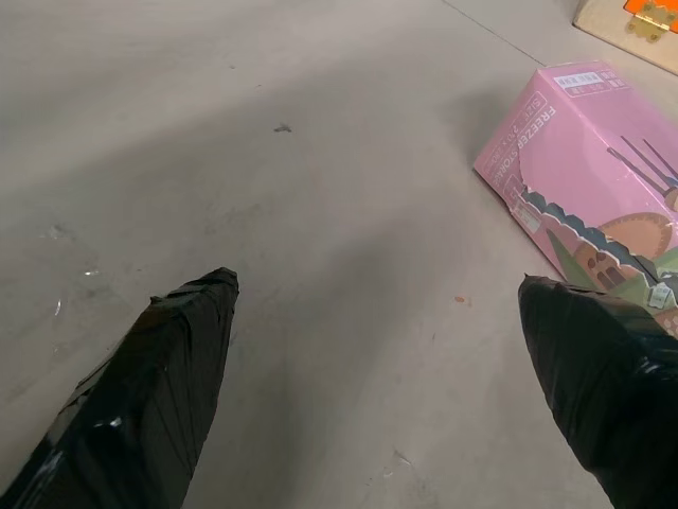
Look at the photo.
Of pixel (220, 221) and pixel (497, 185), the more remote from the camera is pixel (497, 185).
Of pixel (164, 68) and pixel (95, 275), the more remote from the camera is pixel (164, 68).
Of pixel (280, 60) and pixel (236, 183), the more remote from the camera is pixel (280, 60).
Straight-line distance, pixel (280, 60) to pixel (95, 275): 158 mm.
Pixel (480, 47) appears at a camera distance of 303 mm.
